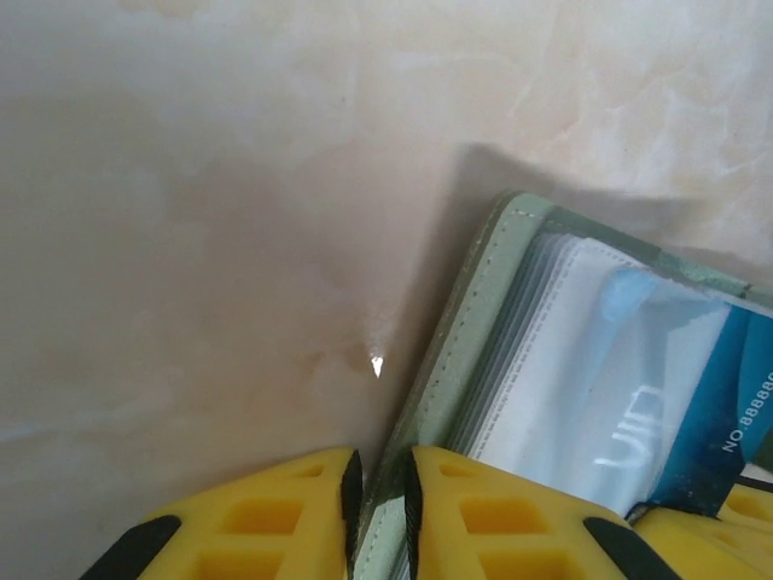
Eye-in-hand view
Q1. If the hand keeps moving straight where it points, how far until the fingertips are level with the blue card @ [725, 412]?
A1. Around 0.016 m forward.

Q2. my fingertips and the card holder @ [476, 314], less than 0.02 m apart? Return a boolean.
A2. false

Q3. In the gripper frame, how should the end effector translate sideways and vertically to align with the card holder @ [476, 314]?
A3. The gripper should go 0.017 m right and 0.029 m up.

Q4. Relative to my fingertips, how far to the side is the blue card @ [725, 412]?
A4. Probably 0.078 m right.

